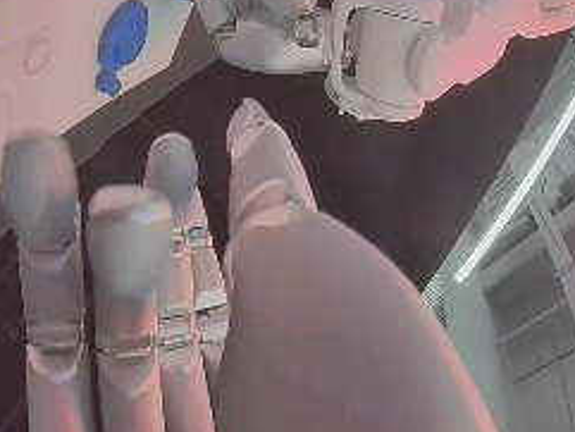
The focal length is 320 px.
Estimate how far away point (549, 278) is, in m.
2.056
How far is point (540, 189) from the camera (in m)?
2.180
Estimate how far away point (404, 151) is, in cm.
109.1
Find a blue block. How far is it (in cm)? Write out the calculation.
Position in the image: (127, 29)
Edge pixels: (98, 87), (141, 2)
Size in the image = sqrt((141 - 98)^2 + (87 - 2)^2) = 95 px
True size: about 7.6 cm
Depth = focal length * true size / size in the image = 320 * 7.6 / 95 = 25.6 cm
